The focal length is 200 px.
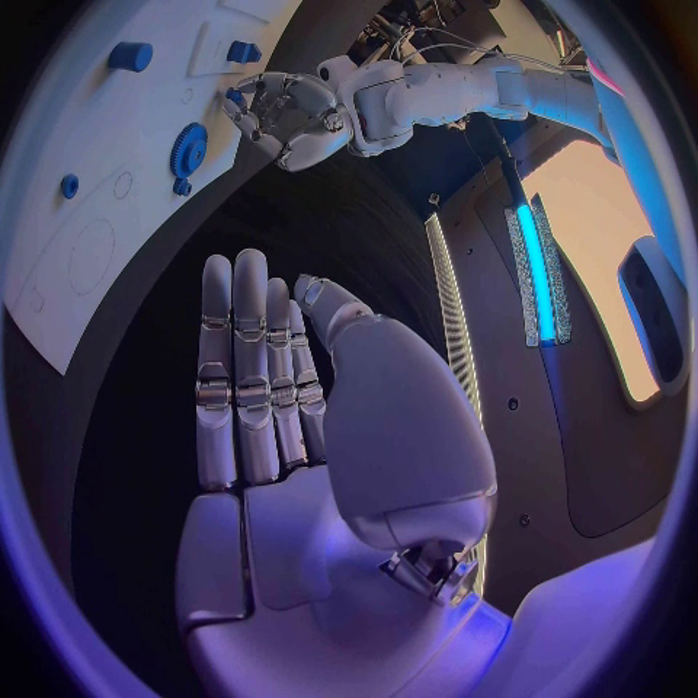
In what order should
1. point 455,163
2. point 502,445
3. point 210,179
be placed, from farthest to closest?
point 455,163
point 502,445
point 210,179

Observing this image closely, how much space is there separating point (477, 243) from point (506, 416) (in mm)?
1669

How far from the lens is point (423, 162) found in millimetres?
2256

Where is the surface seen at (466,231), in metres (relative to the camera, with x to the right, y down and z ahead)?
(1.637, -1.252, 2.148)

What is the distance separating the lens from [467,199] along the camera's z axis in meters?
2.221

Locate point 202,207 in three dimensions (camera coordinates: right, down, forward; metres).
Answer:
(-0.273, -0.219, 0.283)

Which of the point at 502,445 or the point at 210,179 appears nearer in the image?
the point at 210,179

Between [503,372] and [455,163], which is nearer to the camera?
[503,372]

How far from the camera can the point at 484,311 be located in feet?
5.590

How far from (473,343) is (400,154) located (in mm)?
2315

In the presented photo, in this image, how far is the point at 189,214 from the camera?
0.251 m

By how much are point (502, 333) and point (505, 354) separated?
17.1 centimetres

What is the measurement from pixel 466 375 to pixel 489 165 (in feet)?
8.640

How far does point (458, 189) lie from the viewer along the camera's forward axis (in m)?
2.431

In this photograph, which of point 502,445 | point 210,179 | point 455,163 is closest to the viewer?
point 210,179

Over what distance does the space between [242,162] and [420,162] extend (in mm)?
3020

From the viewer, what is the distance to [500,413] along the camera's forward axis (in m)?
1.316

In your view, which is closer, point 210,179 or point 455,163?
point 210,179

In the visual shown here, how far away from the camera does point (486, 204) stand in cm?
190.7

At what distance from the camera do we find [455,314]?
2045mm

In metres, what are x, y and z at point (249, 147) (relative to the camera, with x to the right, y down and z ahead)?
(-0.212, -0.361, 0.320)

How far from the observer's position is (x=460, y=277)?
2099 mm

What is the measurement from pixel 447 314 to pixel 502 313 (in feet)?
2.273
